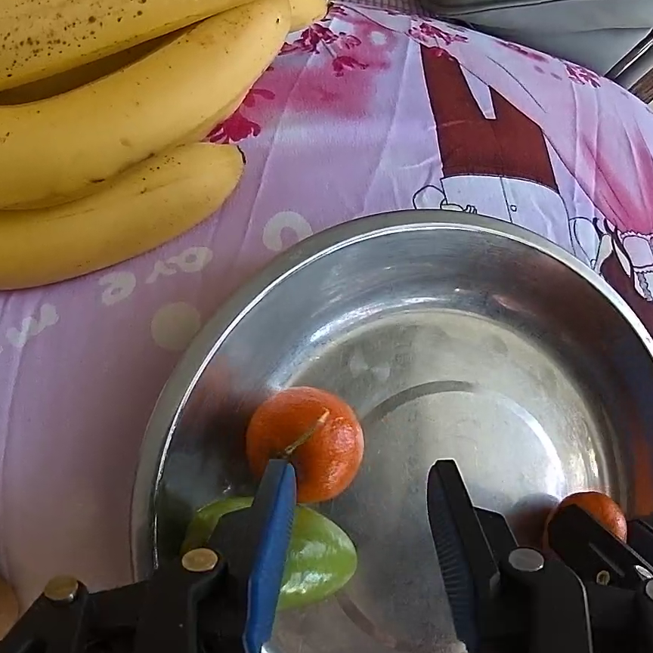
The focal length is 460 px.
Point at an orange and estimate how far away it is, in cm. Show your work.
Pixel: (307, 428)
Endpoints: (255, 411), (356, 472)
Apparent size = √((356 − 255)² + (472 − 411)²) = 118 px
True size ≈ 3.5 cm
Distance = focal length × true size / apparent size = 460 × 3.5 / 118 = 13.6 cm
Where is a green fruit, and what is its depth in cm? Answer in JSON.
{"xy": [320, 564], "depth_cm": 12.3}
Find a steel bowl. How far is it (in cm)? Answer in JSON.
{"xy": [466, 338], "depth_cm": 18.8}
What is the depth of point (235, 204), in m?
0.180
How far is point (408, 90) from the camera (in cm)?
22.7
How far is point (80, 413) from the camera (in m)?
0.140
